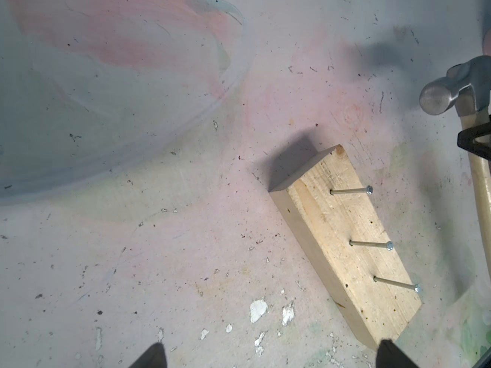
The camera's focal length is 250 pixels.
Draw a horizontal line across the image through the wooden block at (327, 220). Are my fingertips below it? Yes
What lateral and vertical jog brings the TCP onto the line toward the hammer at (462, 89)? Right 0.18 metres, up 0.07 metres
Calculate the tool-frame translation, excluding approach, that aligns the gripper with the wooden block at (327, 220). Right 0.05 metres, down 0.04 metres
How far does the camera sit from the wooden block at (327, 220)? Around 0.24 metres
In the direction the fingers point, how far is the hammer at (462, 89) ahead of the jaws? Around 0.19 metres
